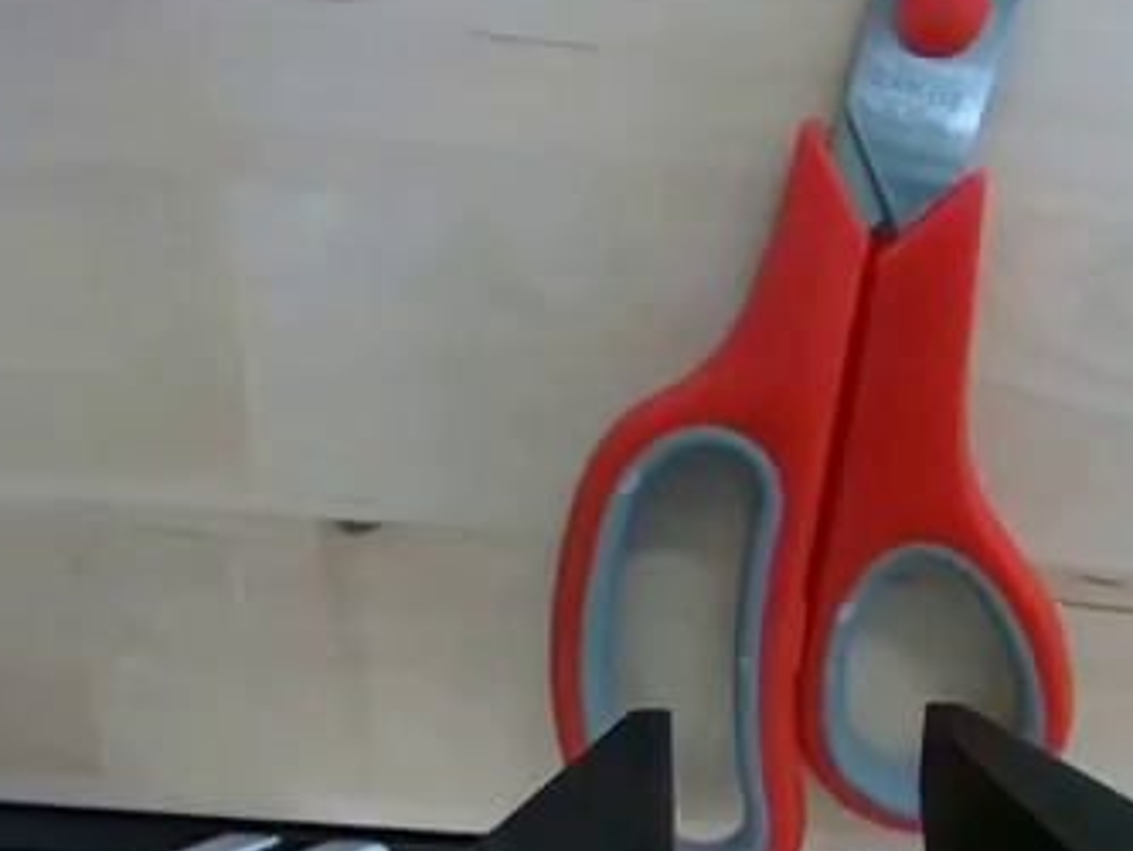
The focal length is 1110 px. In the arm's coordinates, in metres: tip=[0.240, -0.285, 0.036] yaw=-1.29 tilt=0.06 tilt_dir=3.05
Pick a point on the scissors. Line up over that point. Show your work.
Scissors: at (825, 396)
Where the gripper would land: (796, 569)
Error right in the picture: about 0.003 m
Error up in the picture: about 0.024 m
Picture right, in the arm's axes = (cos(yaw), sin(yaw)) = (cos(-1.29), sin(-1.29)) = (0.277, -0.961)
Picture up, in the arm's axes = (-sin(yaw), cos(yaw)) = (0.961, 0.277)
Move = error right * picture right + error up * picture up = 0.003 * (0.277, -0.961) + 0.024 * (0.961, 0.277) = (0.024, 0.004) m
Target = tip + move = (0.240, -0.285) + (0.024, 0.004) = (0.264, -0.281) m
Length of the move = sqrt(0.024^2 + 0.004^2) = 0.024 m
Lined up before the move (within 0.02 m)? 0.024 >= 0.02, so no
